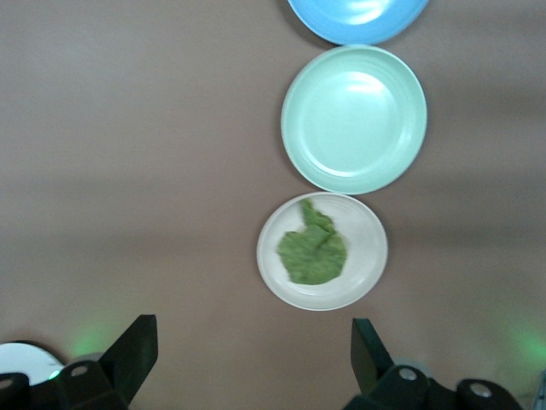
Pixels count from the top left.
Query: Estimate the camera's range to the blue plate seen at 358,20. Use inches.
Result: 16.8 inches.
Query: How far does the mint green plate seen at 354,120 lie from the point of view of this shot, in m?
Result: 0.467 metres.
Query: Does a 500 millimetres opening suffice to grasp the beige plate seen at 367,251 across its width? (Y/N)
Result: Y.
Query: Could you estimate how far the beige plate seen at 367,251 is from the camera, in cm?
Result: 52.6 centimetres.
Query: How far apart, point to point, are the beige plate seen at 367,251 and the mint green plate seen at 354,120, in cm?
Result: 20.5 centimetres.
